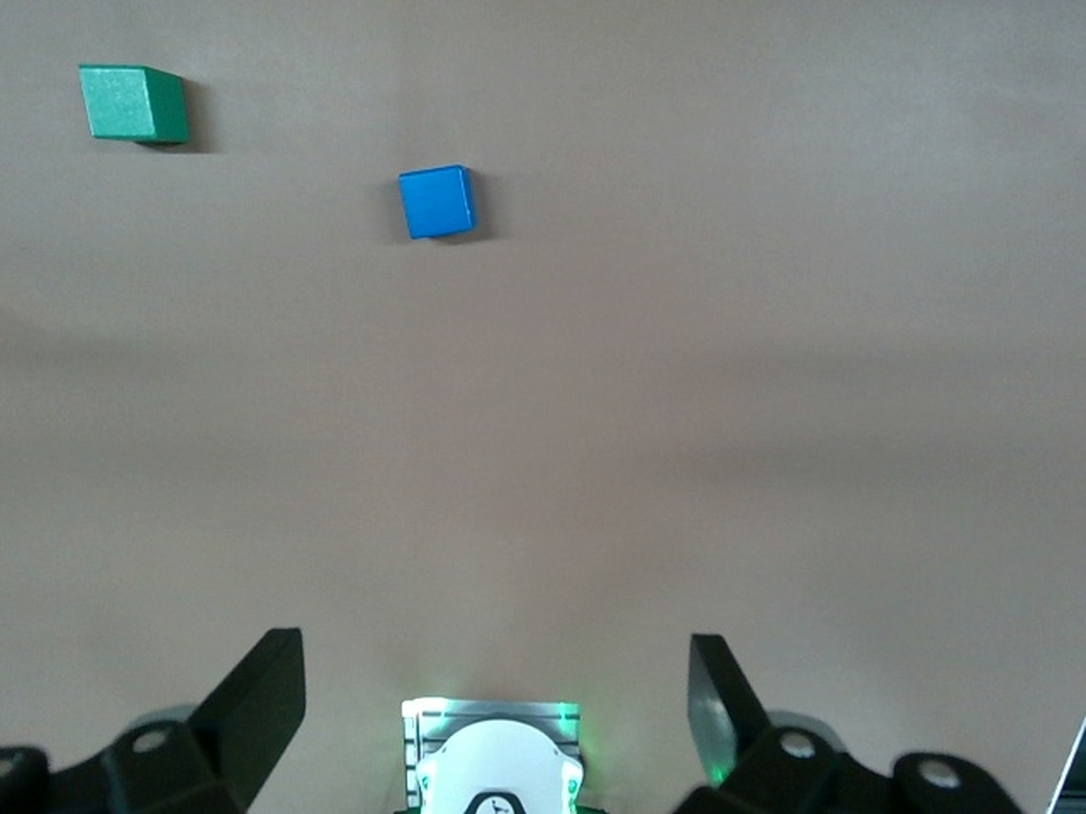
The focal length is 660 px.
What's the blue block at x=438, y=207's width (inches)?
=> approximately 2.1 in
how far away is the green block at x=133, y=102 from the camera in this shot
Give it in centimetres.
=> approximately 47.5 cm
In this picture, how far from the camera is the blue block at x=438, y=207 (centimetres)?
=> approximately 51.0 cm
